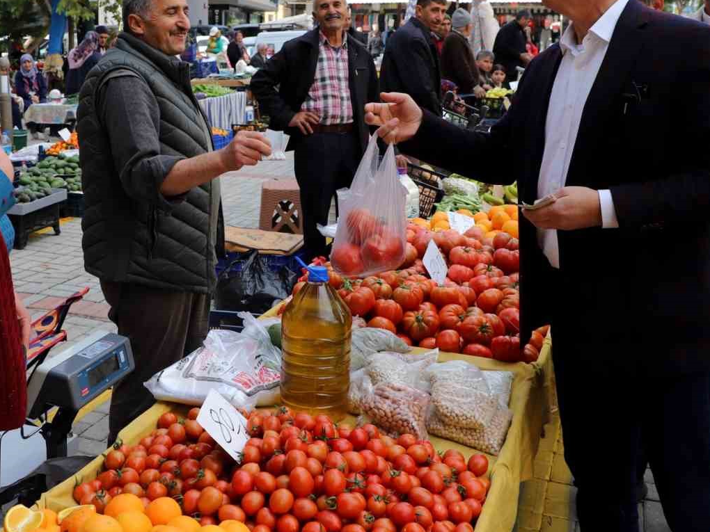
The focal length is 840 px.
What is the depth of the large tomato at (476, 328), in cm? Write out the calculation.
Edges: (457, 329), (493, 329)
Actual size ≈ 13.6 cm
Size in the image = 493 - 457 = 36 px
Depth = focal length × actual size / size in the image = 840 × 13.6 / 36 = 317.3 cm
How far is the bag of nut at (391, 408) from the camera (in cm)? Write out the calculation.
Edges: (360, 407), (430, 407)
Actual size ≈ 21.0 cm
Size in the image = 430 - 360 = 70 px
Depth = focal length × actual size / size in the image = 840 × 21.0 / 70 = 252.0 cm
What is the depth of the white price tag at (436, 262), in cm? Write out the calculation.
Edges: (427, 244), (443, 284)
Actual size ≈ 18.9 cm
Size in the image = √((443 - 427)² + (284 - 244)²) = 43 px
Depth = focal length × actual size / size in the image = 840 × 18.9 / 43 = 369.2 cm
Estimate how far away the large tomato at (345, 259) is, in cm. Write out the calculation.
Edges: (330, 260), (362, 260)
Actual size ≈ 11.4 cm
Size in the image = 362 - 330 = 32 px
Depth = focal length × actual size / size in the image = 840 × 11.4 / 32 = 299.2 cm
